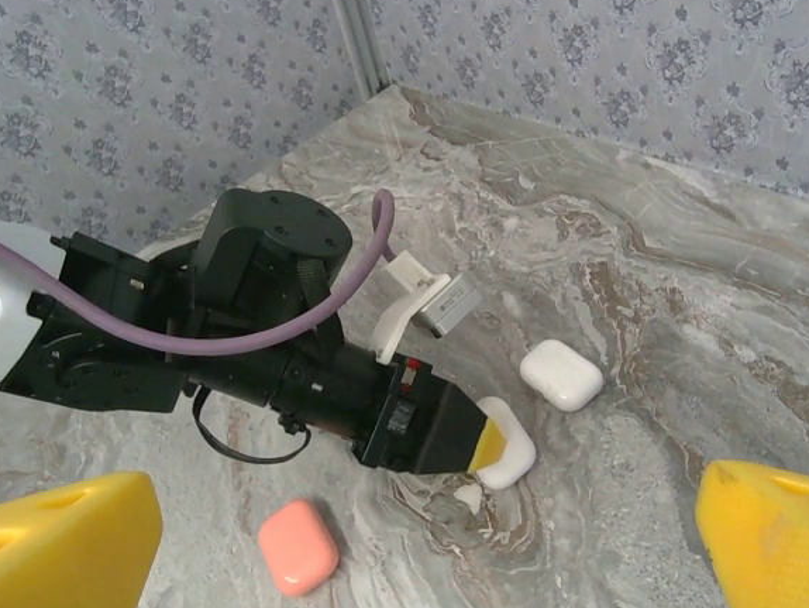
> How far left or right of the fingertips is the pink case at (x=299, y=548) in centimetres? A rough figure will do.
left by 8 centimeters
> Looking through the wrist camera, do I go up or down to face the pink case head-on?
down
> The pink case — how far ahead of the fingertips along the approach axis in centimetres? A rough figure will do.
18 centimeters
